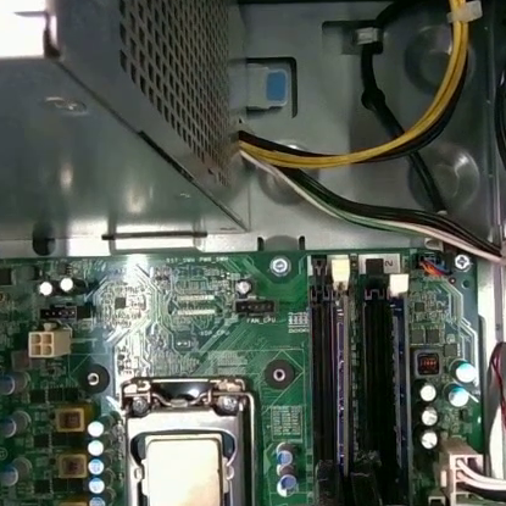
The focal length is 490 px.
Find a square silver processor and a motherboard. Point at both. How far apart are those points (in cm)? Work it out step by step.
Square silver processor: pixel (183, 485), depth ≈ 18.7 cm
Motherboard: pixel (123, 400), depth ≈ 19.1 cm
Offset across the image ≈ 4.1 cm
Depth offset = 19.1 − 18.7 = 0.4 cm
Total distance = √(offset across the image² + depth offset²) = √(4.1² + 0.4²) = 4.1 cm
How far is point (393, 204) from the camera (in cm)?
20.3
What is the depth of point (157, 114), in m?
0.089
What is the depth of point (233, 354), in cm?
19.4
